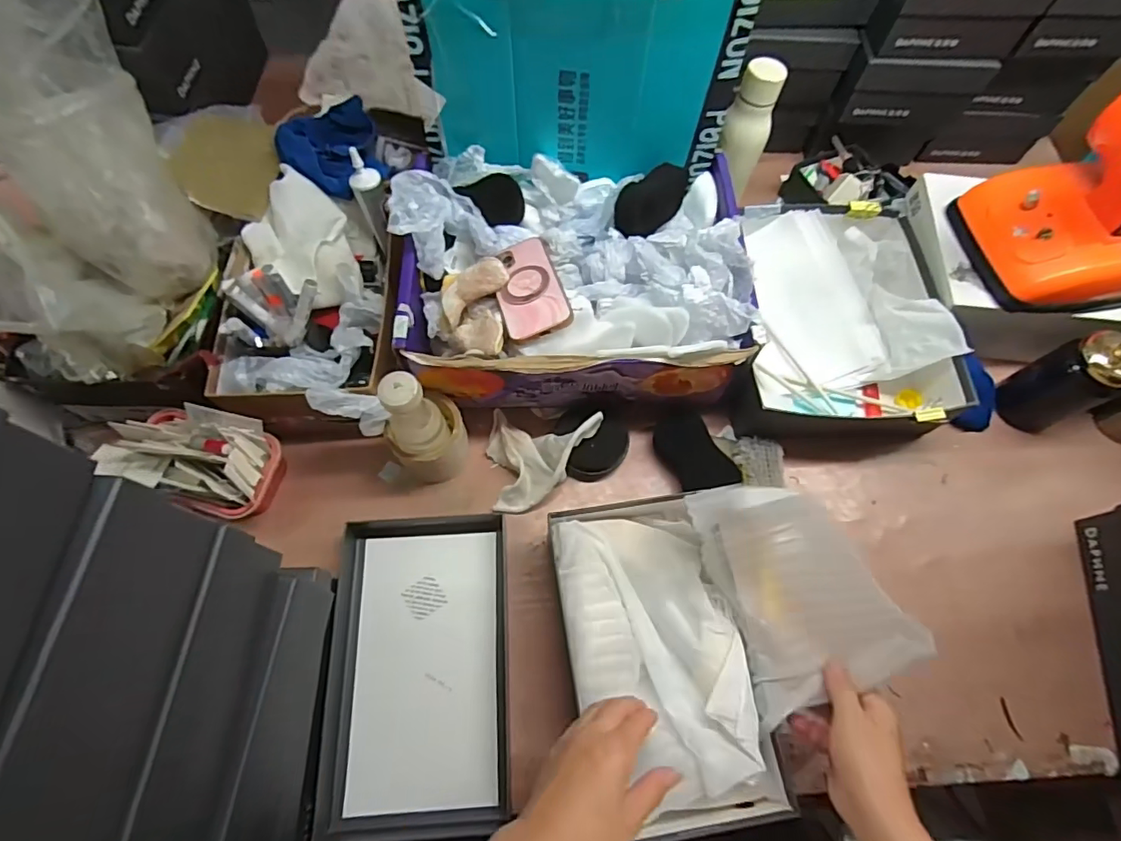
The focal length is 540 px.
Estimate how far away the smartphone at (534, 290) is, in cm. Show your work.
Edges: (513, 245), (544, 333)
Real size across the line of sight ≈ 10.8 cm
Size in the image = √((544 − 513)² + (333 − 245)²) = 93 px
Depth = focal length × real size / size in the image = 540 × 10.8 / 93 = 62.7 cm
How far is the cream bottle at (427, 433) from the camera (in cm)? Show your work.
Edges: (416, 378), (417, 480)
Real size across the line of sight ≈ 11.3 cm
Size in the image = √((417 − 416)² + (480 − 378)²) = 102 px
Depth = focal length × real size / size in the image = 540 × 11.3 / 102 = 59.8 cm
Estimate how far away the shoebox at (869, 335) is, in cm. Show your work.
Edges: (734, 389), (974, 389)
Real size across the line of sight ≈ 31.9 cm
Size in the image = 974 − 734 = 240 px
Depth = focal length × real size / size in the image = 540 × 31.9 / 240 = 71.8 cm
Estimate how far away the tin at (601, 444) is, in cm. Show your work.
Edges: (589, 402), (589, 482)
Real size across the line of sight ≈ 9.7 cm
Size in the image = 482 − 402 = 80 px
Depth = focal length × real size / size in the image = 540 × 9.7 / 80 = 65.5 cm
